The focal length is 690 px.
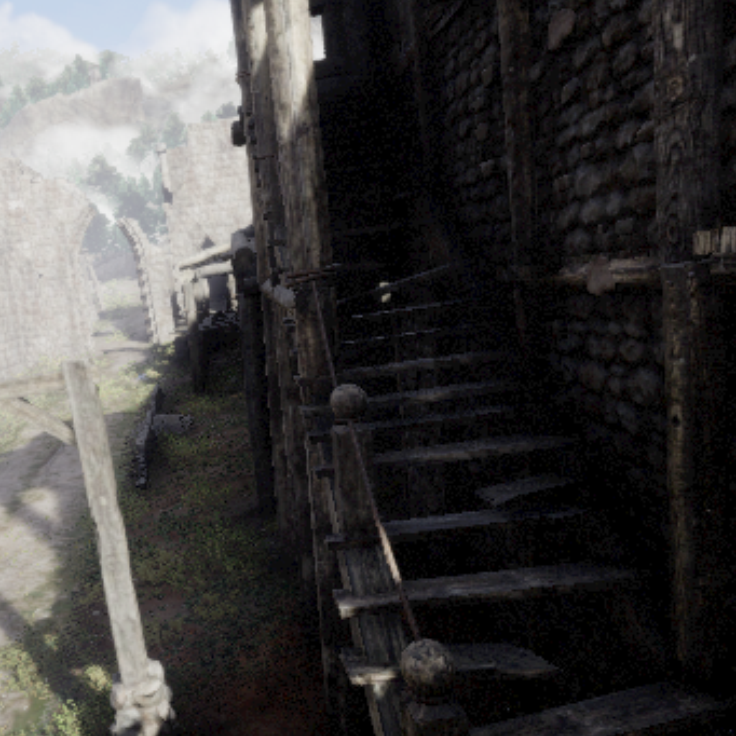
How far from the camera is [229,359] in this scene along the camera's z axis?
3101 cm

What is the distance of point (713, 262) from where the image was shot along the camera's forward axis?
4404mm

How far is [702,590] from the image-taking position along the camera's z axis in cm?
476

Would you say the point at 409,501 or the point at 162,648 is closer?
the point at 162,648

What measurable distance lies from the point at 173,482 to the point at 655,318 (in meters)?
14.0

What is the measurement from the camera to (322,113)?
10369 mm

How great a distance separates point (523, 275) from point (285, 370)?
3.67 meters

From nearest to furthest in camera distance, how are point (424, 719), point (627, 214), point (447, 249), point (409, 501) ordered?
point (424, 719) → point (627, 214) → point (447, 249) → point (409, 501)

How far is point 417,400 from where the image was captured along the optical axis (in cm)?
659

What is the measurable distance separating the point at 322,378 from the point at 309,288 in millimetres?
873

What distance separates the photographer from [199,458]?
59.7ft

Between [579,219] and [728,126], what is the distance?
173 cm

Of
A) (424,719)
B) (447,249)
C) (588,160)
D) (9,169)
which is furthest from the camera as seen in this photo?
(9,169)

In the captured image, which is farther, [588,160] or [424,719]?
[588,160]

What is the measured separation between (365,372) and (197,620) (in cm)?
611

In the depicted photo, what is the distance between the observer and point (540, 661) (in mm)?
5048

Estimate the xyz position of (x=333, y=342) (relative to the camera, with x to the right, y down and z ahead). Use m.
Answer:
(-0.38, -0.24, 6.76)

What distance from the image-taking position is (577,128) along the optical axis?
19.5 feet

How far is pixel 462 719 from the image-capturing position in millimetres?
3753

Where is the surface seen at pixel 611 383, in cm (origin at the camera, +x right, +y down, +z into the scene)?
(182, 13, 576)

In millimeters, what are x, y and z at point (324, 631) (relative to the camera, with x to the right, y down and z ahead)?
(-497, 2794, 7242)

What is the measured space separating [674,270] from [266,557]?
956 cm

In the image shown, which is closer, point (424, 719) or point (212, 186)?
point (424, 719)
